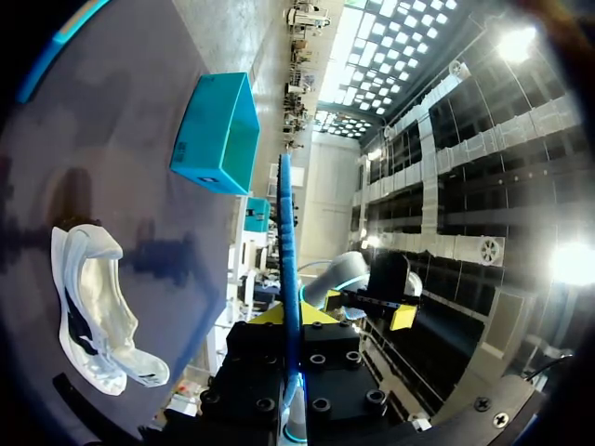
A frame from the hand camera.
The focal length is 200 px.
> What's the z-distance of the point at (383, 368) from the camera? I need it in feet.
The camera is separated from the point at (383, 368) by 14ft.
> What is the distance between the camera and the point at (456, 294)? I need it in feet.
From the lens, the point at (456, 294) is about 10ft away.
> i need the depth for the point at (425, 119)
I need it in feet.
In camera coordinates, the point at (425, 119) has a depth of 14ft.
> What's the range from the camera to the point at (431, 96)? I need it in feet.
The camera sees the point at (431, 96) at a depth of 13ft.
